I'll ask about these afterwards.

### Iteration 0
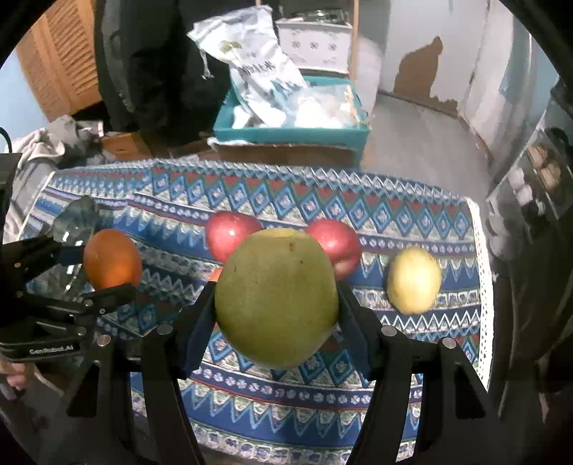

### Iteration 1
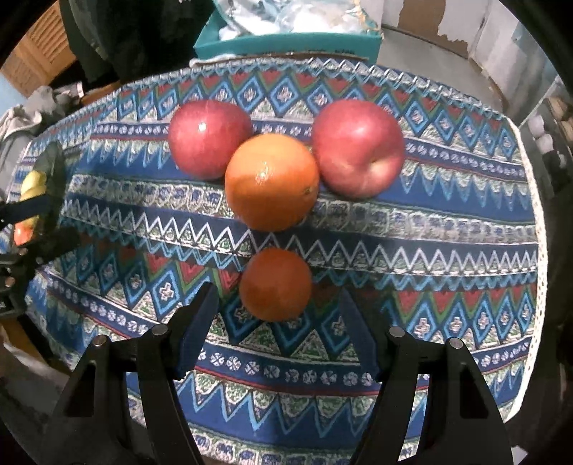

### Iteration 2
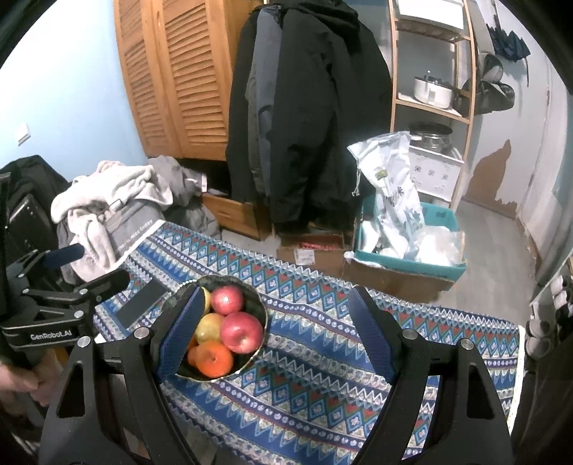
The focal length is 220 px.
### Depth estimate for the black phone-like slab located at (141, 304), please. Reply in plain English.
The depth is 0.458m.

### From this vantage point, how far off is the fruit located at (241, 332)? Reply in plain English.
The fruit located at (241, 332) sits about 0.320m away.

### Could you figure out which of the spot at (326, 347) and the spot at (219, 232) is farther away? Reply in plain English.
The spot at (219, 232) is more distant.

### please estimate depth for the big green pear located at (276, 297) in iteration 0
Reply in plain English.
Roughly 0.082m from the viewpoint.

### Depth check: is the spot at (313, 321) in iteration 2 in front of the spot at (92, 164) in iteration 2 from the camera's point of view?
Yep.

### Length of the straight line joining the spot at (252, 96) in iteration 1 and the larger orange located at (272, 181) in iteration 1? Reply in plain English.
Approximately 0.134m.

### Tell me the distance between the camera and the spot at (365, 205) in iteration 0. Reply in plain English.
0.300m from the camera.

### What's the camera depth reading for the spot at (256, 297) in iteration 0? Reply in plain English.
The camera is 0.084m from the spot at (256, 297) in iteration 0.

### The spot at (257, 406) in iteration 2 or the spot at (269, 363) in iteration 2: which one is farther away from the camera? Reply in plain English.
Looks like the spot at (269, 363) in iteration 2.

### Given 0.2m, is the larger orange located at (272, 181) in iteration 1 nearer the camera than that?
Yep.

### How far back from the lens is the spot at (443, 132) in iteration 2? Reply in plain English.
Close to 0.590m.

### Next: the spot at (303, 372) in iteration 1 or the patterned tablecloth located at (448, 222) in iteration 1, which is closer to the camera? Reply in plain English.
That's the spot at (303, 372) in iteration 1.

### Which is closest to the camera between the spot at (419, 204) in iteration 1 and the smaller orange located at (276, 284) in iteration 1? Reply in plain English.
The smaller orange located at (276, 284) in iteration 1 is closest.

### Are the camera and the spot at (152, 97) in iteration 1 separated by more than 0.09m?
Yep.

